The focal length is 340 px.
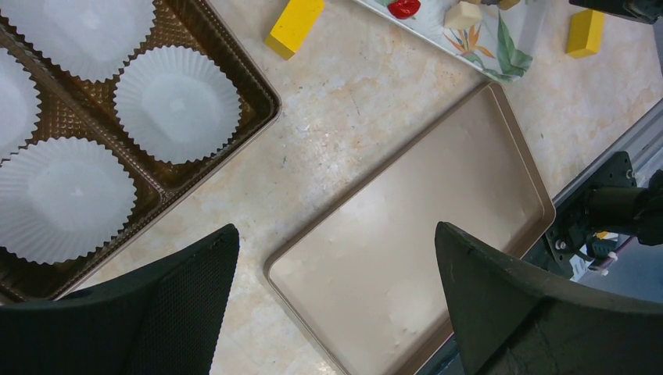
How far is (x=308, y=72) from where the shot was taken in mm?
298

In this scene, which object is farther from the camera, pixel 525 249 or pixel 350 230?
pixel 525 249

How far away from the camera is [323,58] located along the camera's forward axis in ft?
0.99

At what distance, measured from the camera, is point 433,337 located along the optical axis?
37.8 centimetres

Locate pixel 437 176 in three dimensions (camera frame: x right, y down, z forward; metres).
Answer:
(0.108, -0.011, 0.363)

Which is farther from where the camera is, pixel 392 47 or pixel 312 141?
pixel 392 47

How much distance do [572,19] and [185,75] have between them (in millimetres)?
469

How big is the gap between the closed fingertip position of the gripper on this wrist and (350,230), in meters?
0.18

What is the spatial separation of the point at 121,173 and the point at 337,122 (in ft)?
0.58

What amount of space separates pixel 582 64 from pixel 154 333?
558mm

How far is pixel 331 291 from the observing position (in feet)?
1.06

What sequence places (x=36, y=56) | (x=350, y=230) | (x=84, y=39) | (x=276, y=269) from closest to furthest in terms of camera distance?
(x=36, y=56) → (x=84, y=39) → (x=276, y=269) → (x=350, y=230)

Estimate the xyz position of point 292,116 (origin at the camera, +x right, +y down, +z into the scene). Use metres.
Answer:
(-0.039, -0.062, 0.295)

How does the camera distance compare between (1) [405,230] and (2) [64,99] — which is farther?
(1) [405,230]

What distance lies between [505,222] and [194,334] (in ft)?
1.31

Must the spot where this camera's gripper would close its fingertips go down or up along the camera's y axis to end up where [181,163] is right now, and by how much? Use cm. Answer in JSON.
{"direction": "up", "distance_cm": 3.6}

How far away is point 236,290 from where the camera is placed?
290 mm

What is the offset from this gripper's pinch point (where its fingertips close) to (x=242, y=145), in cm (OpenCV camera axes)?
(-6.2, -4.7, 7.5)

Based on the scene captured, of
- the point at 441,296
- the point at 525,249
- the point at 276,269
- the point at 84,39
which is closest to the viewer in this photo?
the point at 84,39

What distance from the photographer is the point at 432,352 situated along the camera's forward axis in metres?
0.37

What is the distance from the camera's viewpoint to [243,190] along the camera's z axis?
0.28 m

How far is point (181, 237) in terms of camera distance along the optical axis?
26.8 centimetres

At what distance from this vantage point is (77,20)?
224 millimetres

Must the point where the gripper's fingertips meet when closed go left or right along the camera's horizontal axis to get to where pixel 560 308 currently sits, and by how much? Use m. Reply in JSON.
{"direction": "right", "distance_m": 0.044}

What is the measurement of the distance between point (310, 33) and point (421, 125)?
14.3 centimetres

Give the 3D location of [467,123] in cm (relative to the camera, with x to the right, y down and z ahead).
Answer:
(14.4, -7.1, 37.3)

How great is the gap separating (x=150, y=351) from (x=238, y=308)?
0.23 metres
